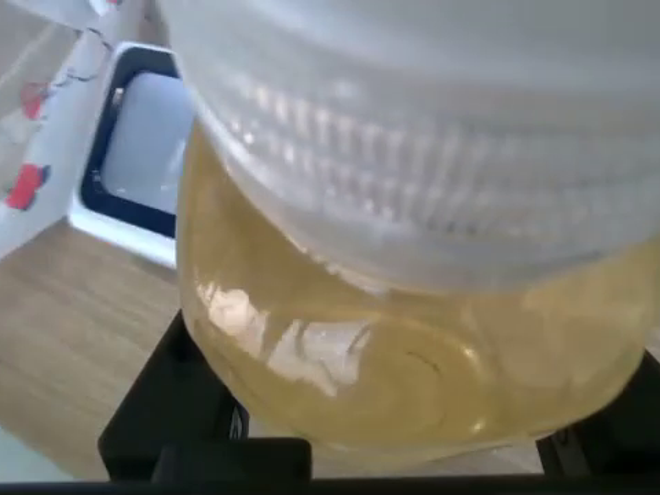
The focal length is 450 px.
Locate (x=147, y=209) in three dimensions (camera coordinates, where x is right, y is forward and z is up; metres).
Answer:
(-0.087, 0.216, 0.018)

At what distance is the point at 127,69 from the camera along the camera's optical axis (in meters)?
0.229

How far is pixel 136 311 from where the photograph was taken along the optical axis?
27.1cm

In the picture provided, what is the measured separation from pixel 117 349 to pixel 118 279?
43mm

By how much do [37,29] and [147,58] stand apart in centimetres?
19.0

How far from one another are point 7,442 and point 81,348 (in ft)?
0.231

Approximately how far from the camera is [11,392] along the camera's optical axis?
0.277 meters

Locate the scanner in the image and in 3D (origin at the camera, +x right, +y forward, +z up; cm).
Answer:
(138, 151), at (-9.4, 22.1, 4.7)

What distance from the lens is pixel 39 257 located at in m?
0.296

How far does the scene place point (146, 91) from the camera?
22.4 centimetres

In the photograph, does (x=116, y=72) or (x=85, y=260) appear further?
(x=85, y=260)

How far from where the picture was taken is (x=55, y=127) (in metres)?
0.251

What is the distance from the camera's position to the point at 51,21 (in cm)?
34.3

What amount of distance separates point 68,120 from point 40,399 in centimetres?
16.7

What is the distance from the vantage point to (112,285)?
27.9 cm

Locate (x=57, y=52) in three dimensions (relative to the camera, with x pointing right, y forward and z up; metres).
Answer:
(-0.205, 0.337, 0.147)
